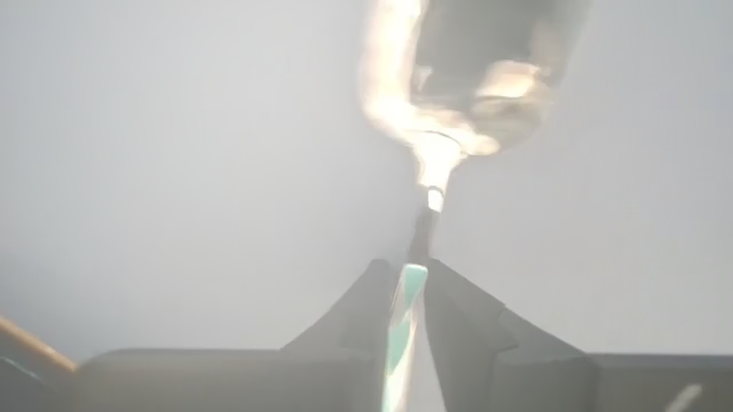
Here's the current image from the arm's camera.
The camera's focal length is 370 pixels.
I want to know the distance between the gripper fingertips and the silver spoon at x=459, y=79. about 5.8 cm
